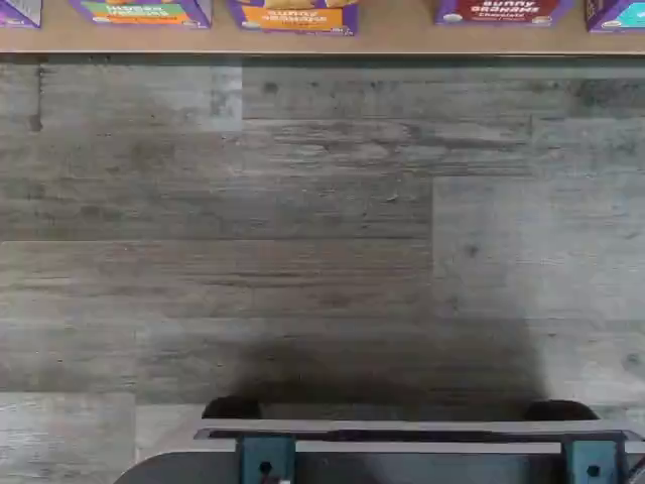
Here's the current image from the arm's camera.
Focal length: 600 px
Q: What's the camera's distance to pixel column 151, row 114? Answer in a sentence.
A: Its depth is about 79.7 centimeters.
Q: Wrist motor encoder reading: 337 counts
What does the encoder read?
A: The wrist motor encoder reads 337 counts.
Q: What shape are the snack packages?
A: Rectangular boxes.
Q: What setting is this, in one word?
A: Store
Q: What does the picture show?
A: A top-down view of a grey wood-look floor, with purple snack boxes on a brown shelf edge at the top and part of a grey device with teal brackets at the bottom.
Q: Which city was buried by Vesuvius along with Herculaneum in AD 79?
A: Pompeii was buried along with Herculaneum in AD 79.
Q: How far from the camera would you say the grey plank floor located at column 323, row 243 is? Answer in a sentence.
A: It's roughly 79.4 centimeters from the lens.
